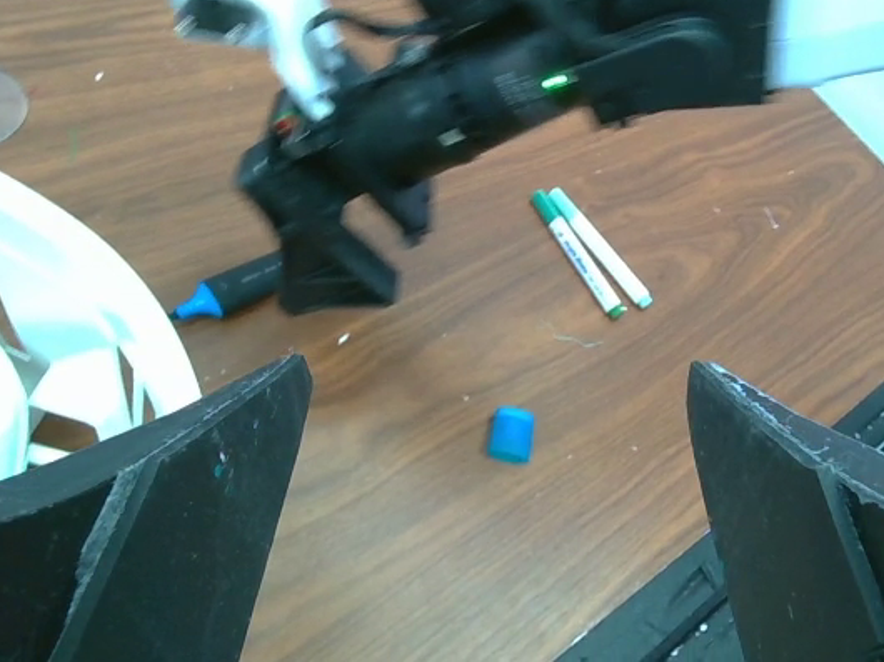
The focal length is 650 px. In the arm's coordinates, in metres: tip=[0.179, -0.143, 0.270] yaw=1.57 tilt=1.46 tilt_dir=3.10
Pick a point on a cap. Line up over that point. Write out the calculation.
Cap: pixel (511, 441)
Going straight down, the gripper lands at: (372, 575)
Offset right in the image ≈ 0.075 m
Offset up in the image ≈ 0.080 m
Image right, in the arm's axes = (cos(yaw), sin(yaw)) = (cos(1.57), sin(1.57)) = (0.001, 1.000)
Image up, in the arm's axes = (-sin(yaw), cos(yaw)) = (-1.000, 0.001)
Move = offset right × image right + offset up × image up = 0.075 × (0.001, 1.000) + 0.080 × (-1.000, 0.001) = (-0.080, 0.075) m
Goal = tip + move = (0.179, -0.143) + (-0.080, 0.075) = (0.099, -0.068) m
Distance to move = √((-0.080)² + 0.075²) = 0.110 m
Lined up to begin with (within 0.02 m)? 0.110 ≥ 0.02, so no
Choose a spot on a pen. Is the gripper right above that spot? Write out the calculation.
Pen: pixel (581, 260)
Going straight down, the gripper lands at: (372, 575)
Offset right in the image ≈ 0.133 m
Offset up in the image ≈ 0.234 m
Image right, in the arm's axes = (cos(yaw), sin(yaw)) = (cos(1.57), sin(1.57)) = (0.001, 1.000)
Image up, in the arm's axes = (-sin(yaw), cos(yaw)) = (-1.000, 0.001)
Move = offset right × image right + offset up × image up = 0.133 × (0.001, 1.000) + 0.234 × (-1.000, 0.001) = (-0.234, 0.133) m
Goal = tip + move = (0.179, -0.143) + (-0.234, 0.133) = (-0.055, -0.010) m
Distance to move = √((-0.234)² + 0.133²) = 0.269 m
Lined up (within 0.02 m)? 0.269 ≥ 0.02, so no
